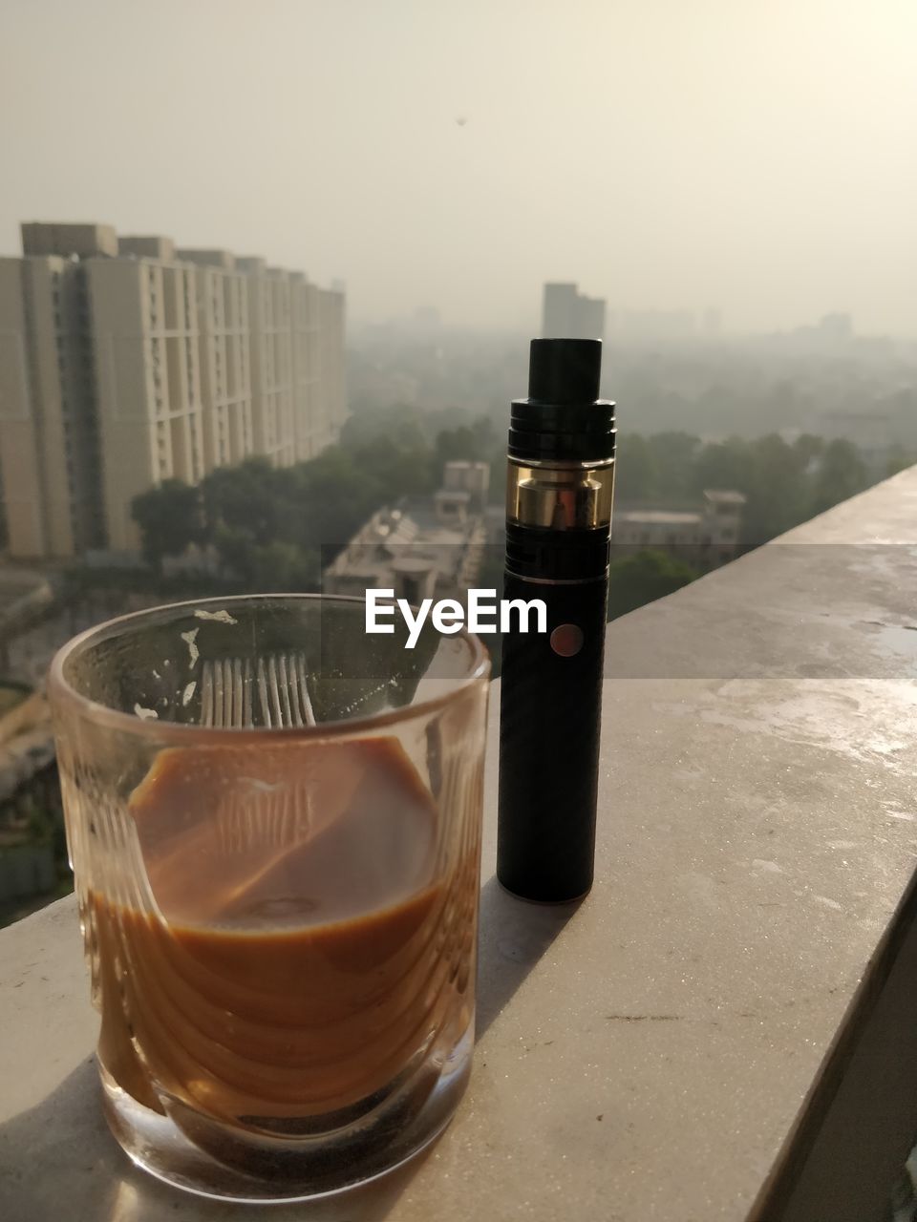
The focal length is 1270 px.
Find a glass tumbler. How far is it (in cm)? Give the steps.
Position in the image: (274, 884)
Opposite edges: (260, 596), (293, 1196)
Size in the image = sqrt((293 - 260)^2 + (1196 - 596)^2) = 601 px
Real size ≈ 10.4 cm
Distance from the camera = focal length * real size / size in the image = 1270 * 10.4 / 601 = 22.0 cm
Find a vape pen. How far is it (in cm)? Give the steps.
Position in the image: (575, 623)
Opposite edges: (545, 902), (565, 340)
Size in the image = sqrt((565 - 545)^2 + (902 - 340)^2) = 562 px
Real size ≈ 13.3 cm
Distance from the camera = focal length * real size / size in the image = 1270 * 13.3 / 562 = 30.1 cm
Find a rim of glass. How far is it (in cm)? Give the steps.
Position in the image: (249, 733)
Opposite edges: (48, 685), (484, 679)
Size in the image = sqrt((484 - 48)^2 + (685 - 679)^2) = 436 px
Real size ≈ 7.1 cm
Distance from the camera = focal length * real size / size in the image = 1270 * 7.1 / 436 = 20.7 cm
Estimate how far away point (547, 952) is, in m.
0.302
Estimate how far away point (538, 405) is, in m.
0.283
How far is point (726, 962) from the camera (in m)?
0.301
